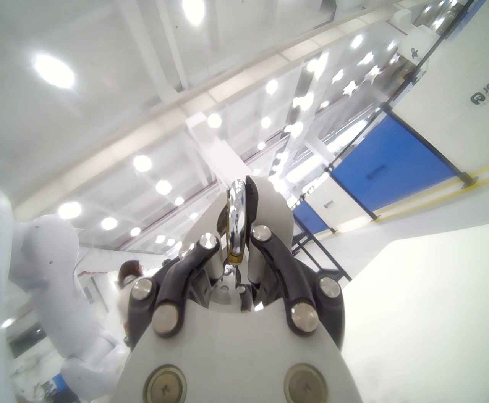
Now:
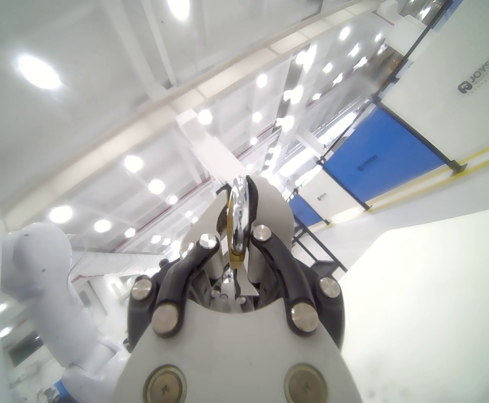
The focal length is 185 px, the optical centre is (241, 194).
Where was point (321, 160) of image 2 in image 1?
[329, 167]
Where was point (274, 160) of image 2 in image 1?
[281, 166]
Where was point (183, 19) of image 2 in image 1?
[197, 24]
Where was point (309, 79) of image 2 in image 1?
[319, 87]
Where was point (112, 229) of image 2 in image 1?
[118, 228]
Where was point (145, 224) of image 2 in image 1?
[150, 223]
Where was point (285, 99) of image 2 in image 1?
[294, 105]
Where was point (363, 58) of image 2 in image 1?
[375, 66]
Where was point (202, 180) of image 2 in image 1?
[209, 183]
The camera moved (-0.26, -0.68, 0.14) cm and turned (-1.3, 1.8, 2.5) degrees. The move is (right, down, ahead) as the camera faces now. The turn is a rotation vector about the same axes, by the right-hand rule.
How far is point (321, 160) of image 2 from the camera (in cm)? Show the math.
In image 1: (329, 167)
Lens distortion: small
Corrected for the turn = (329, 167) rotated by (1.3, -1.8, -2.5) degrees = (321, 159)
Parallax in y = 159 - 160 = -1 px, too small to triangulate
Depth by eye ≈ 330.1 cm
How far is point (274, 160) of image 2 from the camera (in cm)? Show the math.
In image 1: (281, 166)
Lens distortion: small
Corrected for the turn = (281, 166) rotated by (1.3, -1.8, -2.5) degrees = (274, 160)
Parallax in x = 274 - 274 = 0 px, too small to triangulate
Depth by eye ≈ 554.2 cm
